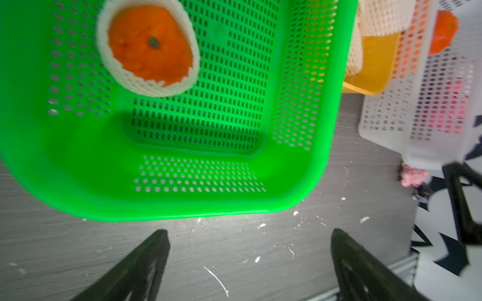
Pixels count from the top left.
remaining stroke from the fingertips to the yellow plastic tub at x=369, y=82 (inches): 9.9
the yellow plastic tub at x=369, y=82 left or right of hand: right
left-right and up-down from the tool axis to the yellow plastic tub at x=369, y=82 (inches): right by 8.7, then up by 1.8
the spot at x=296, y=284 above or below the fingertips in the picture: below
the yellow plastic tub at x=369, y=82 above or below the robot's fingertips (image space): above
